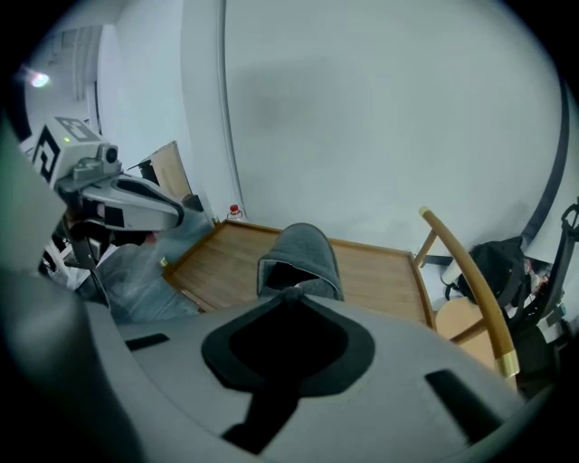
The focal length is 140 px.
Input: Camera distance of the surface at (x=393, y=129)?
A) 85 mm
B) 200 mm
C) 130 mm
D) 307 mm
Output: D
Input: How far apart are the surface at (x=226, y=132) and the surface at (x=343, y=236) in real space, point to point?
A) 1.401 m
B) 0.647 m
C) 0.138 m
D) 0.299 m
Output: B
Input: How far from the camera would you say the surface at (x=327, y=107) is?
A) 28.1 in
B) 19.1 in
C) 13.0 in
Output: C
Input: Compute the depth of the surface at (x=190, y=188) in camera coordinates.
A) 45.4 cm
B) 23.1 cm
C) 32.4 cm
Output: A
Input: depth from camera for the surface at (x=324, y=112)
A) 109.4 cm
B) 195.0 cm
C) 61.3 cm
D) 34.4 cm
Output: D
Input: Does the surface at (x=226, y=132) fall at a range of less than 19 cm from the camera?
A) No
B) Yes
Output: A
